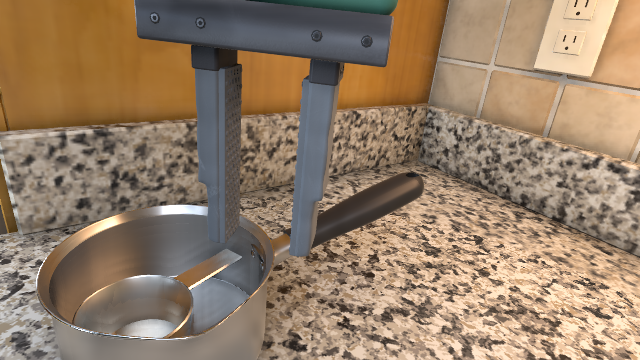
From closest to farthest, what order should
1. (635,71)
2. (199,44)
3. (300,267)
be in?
1. (199,44)
2. (300,267)
3. (635,71)

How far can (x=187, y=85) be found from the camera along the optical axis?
424mm

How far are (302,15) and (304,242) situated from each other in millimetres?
115

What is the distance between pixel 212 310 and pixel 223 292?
22 mm

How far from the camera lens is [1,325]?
0.881ft

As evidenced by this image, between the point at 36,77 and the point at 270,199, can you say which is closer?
the point at 36,77

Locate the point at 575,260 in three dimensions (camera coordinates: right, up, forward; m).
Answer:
(0.283, -0.089, 0.423)

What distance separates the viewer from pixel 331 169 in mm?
570

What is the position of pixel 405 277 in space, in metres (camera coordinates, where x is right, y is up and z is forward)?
(0.082, -0.093, 0.365)

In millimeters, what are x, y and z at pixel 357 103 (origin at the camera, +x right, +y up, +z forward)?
(57, 117, 581)

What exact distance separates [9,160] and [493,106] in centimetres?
59.4

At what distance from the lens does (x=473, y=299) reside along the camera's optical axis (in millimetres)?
344

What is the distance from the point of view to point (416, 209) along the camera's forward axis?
503 mm

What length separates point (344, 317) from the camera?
0.308 meters

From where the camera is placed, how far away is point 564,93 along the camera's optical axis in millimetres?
494

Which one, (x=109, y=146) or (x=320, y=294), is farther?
(x=109, y=146)

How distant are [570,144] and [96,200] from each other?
0.568 m

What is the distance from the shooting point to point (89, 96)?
37.4 centimetres

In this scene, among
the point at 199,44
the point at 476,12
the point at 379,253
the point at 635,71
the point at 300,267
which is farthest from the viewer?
the point at 476,12

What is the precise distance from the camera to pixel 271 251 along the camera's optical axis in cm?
26.1

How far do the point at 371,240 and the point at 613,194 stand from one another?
11.64 inches

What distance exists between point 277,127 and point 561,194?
14.92 inches
